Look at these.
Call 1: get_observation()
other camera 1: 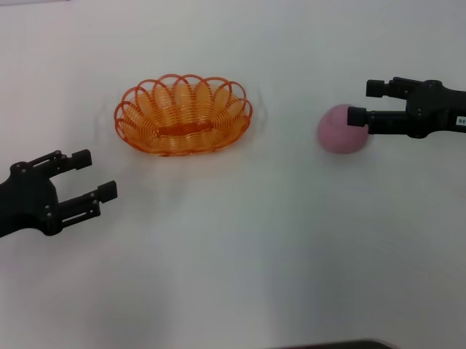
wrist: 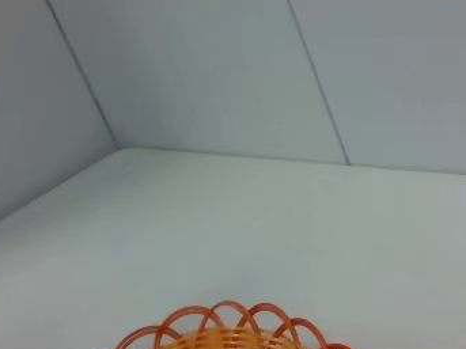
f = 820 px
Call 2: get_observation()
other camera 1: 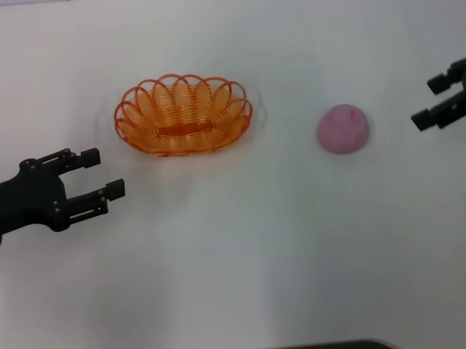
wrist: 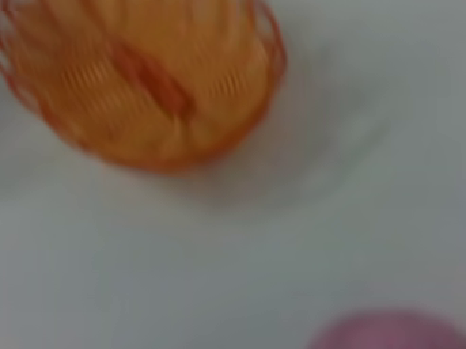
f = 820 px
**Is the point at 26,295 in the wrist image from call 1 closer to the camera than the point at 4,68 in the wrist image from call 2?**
nope

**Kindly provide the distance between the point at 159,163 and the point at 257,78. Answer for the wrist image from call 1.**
0.219 m

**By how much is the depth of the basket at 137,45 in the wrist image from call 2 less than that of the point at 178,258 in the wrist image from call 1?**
0.209 m

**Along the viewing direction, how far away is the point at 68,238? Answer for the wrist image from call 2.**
0.398 m

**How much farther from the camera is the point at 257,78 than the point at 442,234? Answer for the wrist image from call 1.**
0.176 m

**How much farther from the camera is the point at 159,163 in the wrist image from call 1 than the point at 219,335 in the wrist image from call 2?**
0.542 m

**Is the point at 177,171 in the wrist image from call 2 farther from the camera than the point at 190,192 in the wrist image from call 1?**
nope

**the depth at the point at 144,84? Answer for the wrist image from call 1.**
0.872 m

